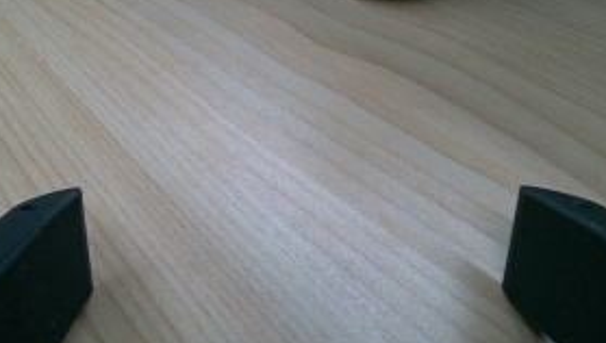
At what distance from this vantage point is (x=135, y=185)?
128 millimetres

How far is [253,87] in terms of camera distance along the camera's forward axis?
0.157 m

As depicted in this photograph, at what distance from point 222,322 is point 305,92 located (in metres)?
0.082

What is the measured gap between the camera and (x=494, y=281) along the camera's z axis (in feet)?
0.400

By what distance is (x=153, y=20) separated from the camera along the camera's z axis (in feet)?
0.577

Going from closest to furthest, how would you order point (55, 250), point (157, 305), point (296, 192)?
point (55, 250)
point (157, 305)
point (296, 192)

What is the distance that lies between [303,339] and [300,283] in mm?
14

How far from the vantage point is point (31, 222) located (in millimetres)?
70

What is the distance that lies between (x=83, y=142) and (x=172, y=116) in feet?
0.092

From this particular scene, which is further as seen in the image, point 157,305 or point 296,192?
point 296,192

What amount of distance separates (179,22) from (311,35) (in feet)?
0.166

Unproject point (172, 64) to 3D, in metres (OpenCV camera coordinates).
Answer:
(-0.046, -0.038, 0.161)

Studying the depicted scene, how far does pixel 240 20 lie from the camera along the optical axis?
0.592ft

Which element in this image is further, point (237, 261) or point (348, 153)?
point (348, 153)

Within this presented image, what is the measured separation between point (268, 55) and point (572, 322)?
0.123 metres

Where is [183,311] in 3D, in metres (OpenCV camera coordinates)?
(-0.028, 0.033, 0.107)

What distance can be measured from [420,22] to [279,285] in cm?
12.5

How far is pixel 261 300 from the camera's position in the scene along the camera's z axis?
4.39 inches

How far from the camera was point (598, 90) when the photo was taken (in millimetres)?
173

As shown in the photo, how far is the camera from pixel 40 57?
0.515ft

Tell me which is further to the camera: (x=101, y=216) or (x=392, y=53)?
(x=392, y=53)

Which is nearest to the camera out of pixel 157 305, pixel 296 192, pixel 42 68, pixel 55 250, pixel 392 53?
pixel 55 250

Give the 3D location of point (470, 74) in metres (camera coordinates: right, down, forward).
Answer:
(0.058, -0.034, 0.172)
